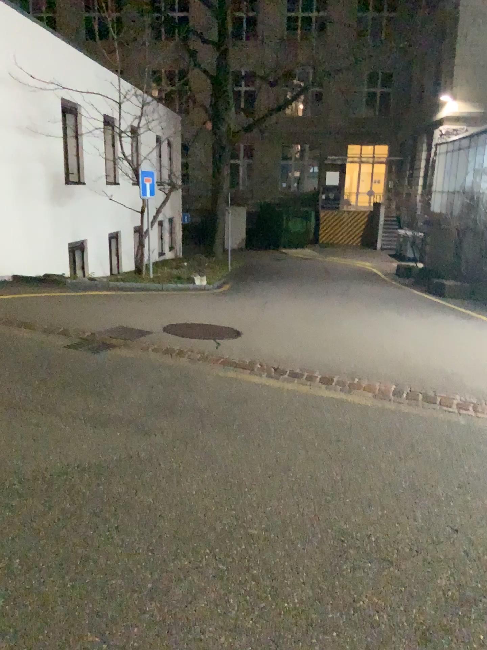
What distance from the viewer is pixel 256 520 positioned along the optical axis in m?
2.80

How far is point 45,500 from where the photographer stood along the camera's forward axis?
112 inches

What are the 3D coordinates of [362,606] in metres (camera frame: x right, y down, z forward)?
(0.50, 1.21, 2.26)

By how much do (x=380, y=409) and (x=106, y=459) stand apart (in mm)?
2261

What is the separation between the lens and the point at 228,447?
3602 mm

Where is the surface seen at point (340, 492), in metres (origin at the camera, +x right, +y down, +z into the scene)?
(0.56, 1.01, 3.11)

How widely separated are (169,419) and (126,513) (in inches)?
48.9

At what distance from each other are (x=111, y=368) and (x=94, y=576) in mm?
2813

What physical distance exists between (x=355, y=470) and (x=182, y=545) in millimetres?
1302

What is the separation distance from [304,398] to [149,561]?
2.37 meters

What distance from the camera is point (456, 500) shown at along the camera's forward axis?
3.11m

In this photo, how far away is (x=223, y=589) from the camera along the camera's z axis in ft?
7.54

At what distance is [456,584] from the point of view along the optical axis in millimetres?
2436

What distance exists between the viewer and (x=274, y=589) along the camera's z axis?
7.62 feet

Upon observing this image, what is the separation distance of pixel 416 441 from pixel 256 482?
133 centimetres

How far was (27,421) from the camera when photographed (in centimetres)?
376

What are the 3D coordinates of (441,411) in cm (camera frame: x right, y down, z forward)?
(162, 76, 441)

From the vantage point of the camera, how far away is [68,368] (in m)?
4.90
